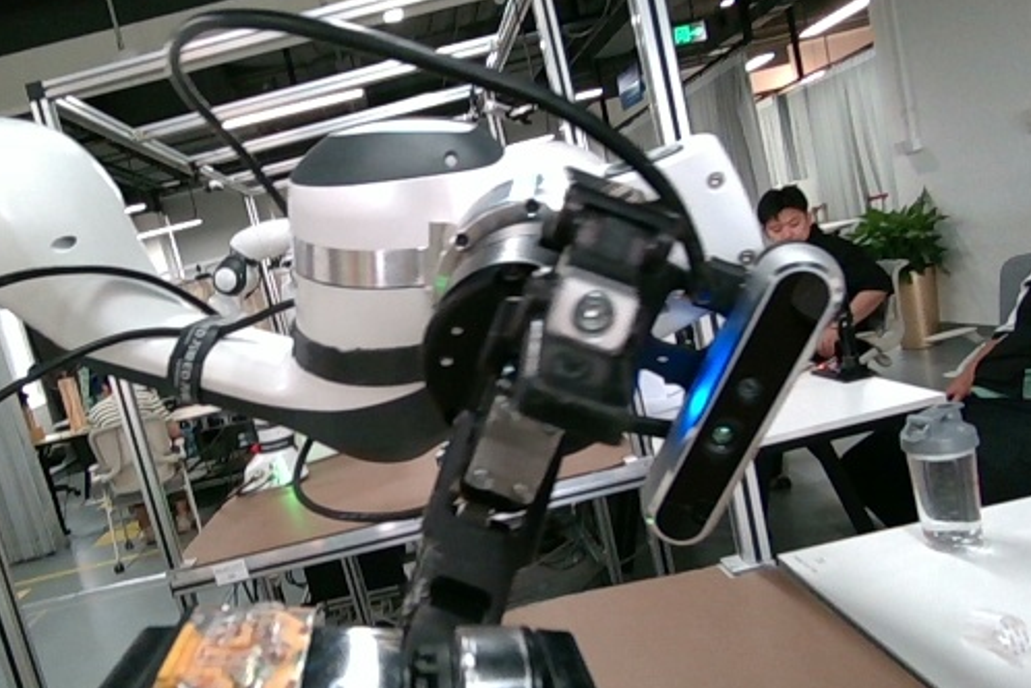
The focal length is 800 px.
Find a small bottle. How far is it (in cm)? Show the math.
Location: (938, 444)
Endpoints: (931, 407), (965, 545)
Span in pixels = √((965 − 931)² + (545 − 407)²) = 142 px
Physical span ≈ 20.4 cm
Distance = focal length × physical span ÷ span in pixels = 800 × 20.4 ÷ 142 = 114.9 cm
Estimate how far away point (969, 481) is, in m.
1.127
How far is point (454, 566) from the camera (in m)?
0.313
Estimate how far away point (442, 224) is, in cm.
34.4
